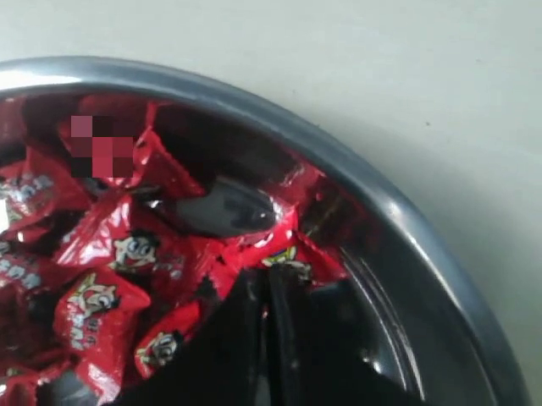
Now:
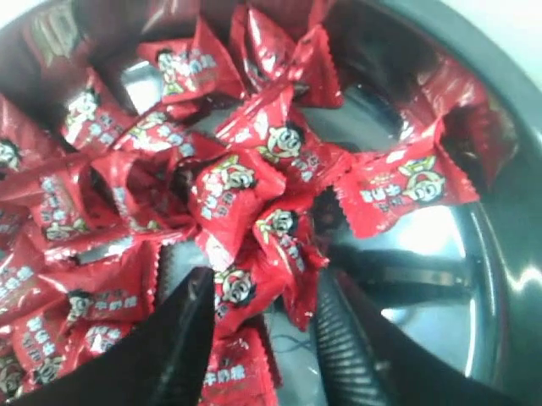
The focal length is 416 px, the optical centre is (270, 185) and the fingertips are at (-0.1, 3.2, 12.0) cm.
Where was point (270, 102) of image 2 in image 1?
[108, 215]
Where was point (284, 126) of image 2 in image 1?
[130, 236]
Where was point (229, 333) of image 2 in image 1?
out of view
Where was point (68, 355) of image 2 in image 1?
out of view
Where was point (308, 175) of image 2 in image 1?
[178, 273]
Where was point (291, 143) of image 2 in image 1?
[143, 250]
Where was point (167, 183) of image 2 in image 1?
[20, 321]
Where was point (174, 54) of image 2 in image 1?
[4, 182]
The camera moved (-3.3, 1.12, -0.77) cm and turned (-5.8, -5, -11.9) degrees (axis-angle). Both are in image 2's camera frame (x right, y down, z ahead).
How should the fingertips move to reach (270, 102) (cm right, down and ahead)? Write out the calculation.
Match in image 1: (108, 215)
Lens distortion: small
With the camera's turn undone = (108, 215) rotated by (5.8, 5, 11.9) degrees = (150, 143)
Disparity in x = 150 - 270 = -120 px
Pixels from centre = 150 - 270 = -120 px
Depth = (focal length * move right - pixels from centre * move ahead) / disparity = (416 * (-3.3) - (-120) * (-0.77)) / (-120) = (-1372.8 - 92.4) / (-120) = -1465.2 / (-120) = 12.2 cm
Right of the camera = (x - centre x) * depth / focal length = (270 - 270) * 12.2 / 416 = 0.0 cm
Down from the camera = (y - centre y) * depth / focal length = (102 - 185) * 12.2 / 416 = -2.4 cm
Offset = (right, down, depth) - fingertips = (0.0, -2.4, 12.2) - (-0.1, 3.2, 12.0) = (0.1, -5.6, 0.2) cm
Would the fingertips close on that exact spot? no
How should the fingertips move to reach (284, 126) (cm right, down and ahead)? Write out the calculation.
Match in image 1: (130, 236)
Lens distortion: small
With the camera's turn undone = (130, 236) rotated by (5.8, 5, 11.9) degrees = (167, 168)
Disparity in x = 167 - 284 = -117 px
Pixels from centre = 167 - 270 = -103 px
Depth = (focal length * move right - pixels from centre * move ahead) / disparity = (416 * (-3.3) - (-103) * (-0.77)) / (-117) = (-1372.8 - 79.31) / (-117) = -1452.11 / (-117) = 12.4 cm
Right of the camera = (x - centre x) * depth / focal length = (284 - 270) * 12.4 / 416 = 0.4 cm
Down from the camera = (y - centre y) * depth / focal length = (126 - 185) * 12.4 / 416 = -1.8 cm
Offset = (right, down, depth) - fingertips = (0.4, -1.8, 12.4) - (-0.1, 3.2, 12.0) = (0.5, -5.0, 0.4) cm
Would the fingertips close on that exact spot? no
